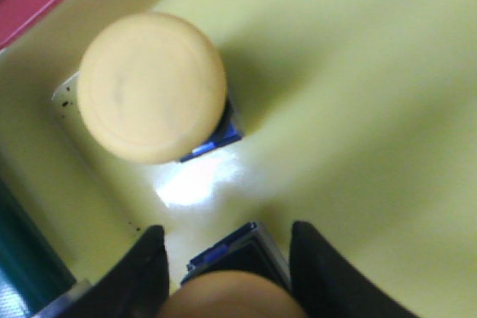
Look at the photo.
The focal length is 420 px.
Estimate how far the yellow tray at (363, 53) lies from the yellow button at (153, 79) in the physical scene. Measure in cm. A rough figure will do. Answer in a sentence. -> The segment joining the yellow button at (153, 79) and the yellow tray at (363, 53) has a length of 10 centimetres.
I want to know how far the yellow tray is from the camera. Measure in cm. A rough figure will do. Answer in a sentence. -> In camera coordinates, the yellow tray has a depth of 17 centimetres.
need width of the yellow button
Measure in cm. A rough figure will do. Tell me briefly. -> Measured across, the yellow button comes to 4 centimetres.
